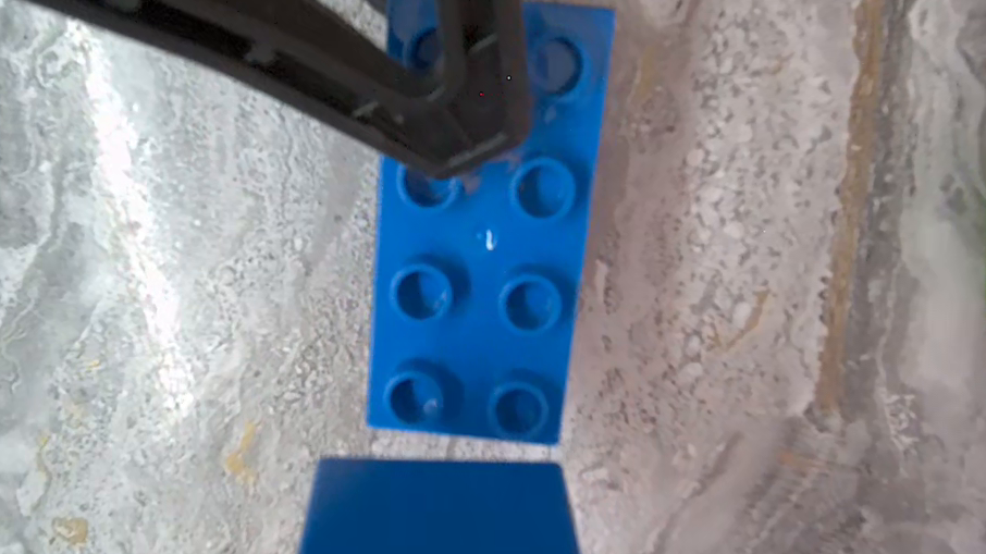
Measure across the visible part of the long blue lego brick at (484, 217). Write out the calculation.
Actual size ≈ 3.1 cm
Opposite edges: (378, 204), (588, 230)
Size in pixels = √((588 - 378)² + (230 - 204)²) = 212 px
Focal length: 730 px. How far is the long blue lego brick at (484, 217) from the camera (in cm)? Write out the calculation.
Depth = focal length · actual size / size in pixels = 730 · 3.1 / 212 = 10.7 cm
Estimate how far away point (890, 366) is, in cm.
15.1
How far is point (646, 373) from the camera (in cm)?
15.5
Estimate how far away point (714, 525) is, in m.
0.163
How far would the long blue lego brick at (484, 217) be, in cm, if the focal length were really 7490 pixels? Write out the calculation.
Depth = focal length · actual size / size in pixels = 7490 · 3.1 / 212 = 109.5 cm
